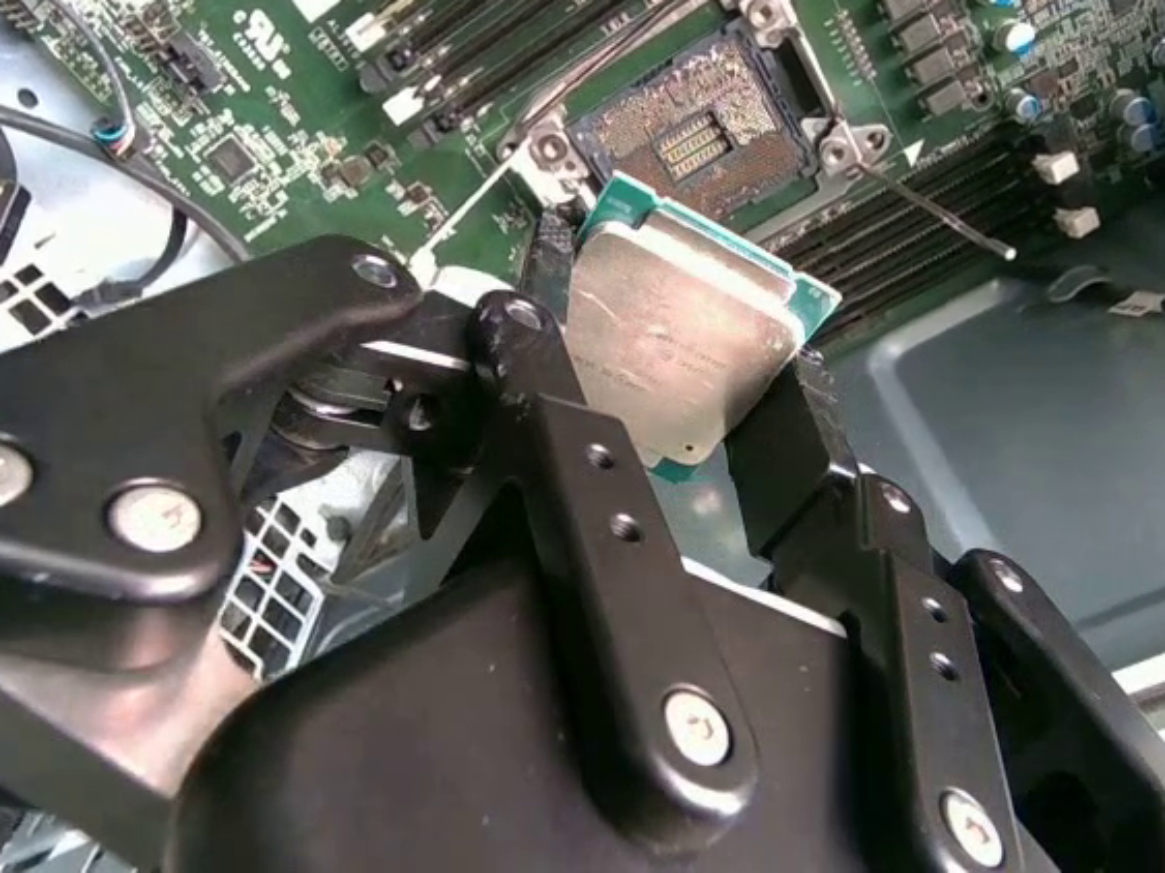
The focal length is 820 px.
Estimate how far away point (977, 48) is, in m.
0.23
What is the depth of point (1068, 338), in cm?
23.8
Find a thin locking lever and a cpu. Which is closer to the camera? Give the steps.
Thin locking lever: at (942, 218), depth ≈ 25.5 cm
Cpu: at (690, 329), depth ≈ 14.3 cm
Comparison: 14.3 < 25.5
Closer to the camera: cpu
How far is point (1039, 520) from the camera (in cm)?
19.7
